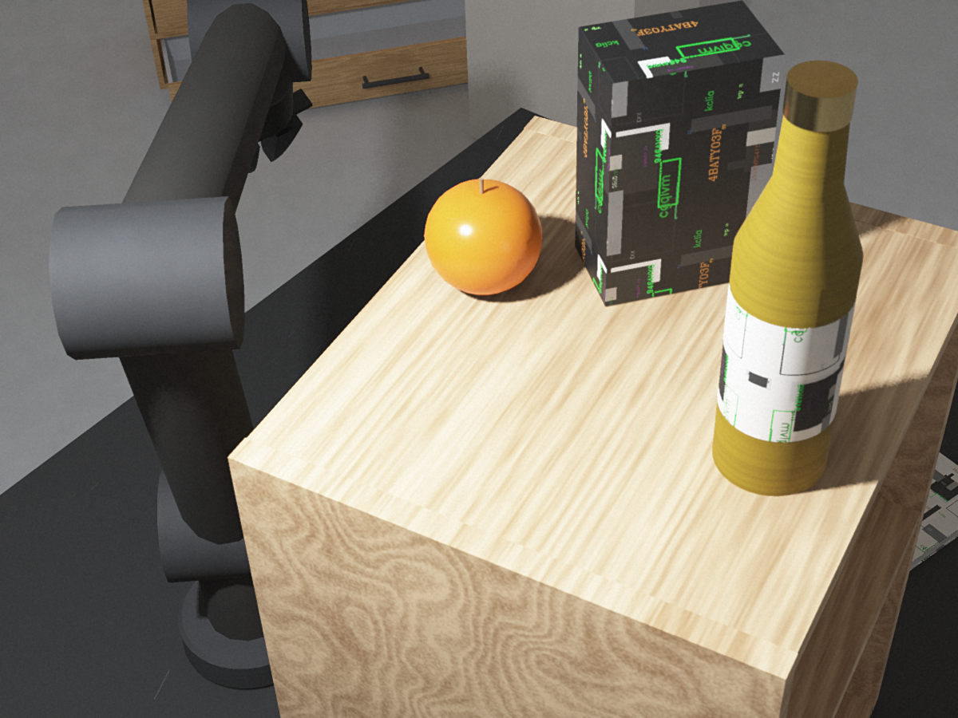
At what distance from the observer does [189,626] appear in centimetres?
129.2

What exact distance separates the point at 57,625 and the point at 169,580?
0.628 ft

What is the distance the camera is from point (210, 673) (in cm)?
128.0

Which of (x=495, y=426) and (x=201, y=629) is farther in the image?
(x=201, y=629)

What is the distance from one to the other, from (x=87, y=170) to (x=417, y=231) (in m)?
1.37

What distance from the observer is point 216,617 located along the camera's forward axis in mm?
1270

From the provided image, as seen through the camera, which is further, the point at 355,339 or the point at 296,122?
the point at 296,122

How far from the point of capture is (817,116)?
648mm

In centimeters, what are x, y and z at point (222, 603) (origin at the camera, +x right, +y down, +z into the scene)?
(-21.0, 20.0, 124.8)

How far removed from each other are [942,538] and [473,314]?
2.143 feet

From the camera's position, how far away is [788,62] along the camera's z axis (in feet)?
10.24

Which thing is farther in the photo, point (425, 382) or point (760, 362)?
point (425, 382)

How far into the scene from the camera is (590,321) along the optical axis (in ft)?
2.93

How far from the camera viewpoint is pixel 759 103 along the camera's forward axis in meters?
0.83

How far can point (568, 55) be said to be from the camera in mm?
2668

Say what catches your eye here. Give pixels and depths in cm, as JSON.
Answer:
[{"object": "bottle", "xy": [791, 297], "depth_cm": 69.7}]

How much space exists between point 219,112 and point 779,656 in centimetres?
61.5

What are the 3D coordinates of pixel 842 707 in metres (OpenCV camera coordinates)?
(0.294, 0.282, 1.235)
